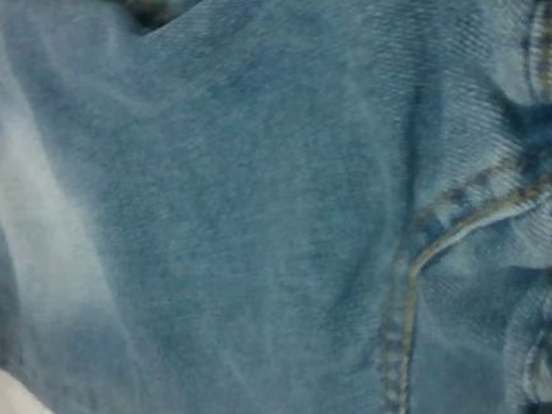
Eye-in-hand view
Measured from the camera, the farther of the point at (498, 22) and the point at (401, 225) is the point at (401, 225).
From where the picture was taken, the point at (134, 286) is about 11.0 inches away.
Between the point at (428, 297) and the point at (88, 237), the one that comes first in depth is the point at (428, 297).
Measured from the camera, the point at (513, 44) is 5.2 inches away.
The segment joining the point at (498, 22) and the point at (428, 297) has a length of 2.5 inches.
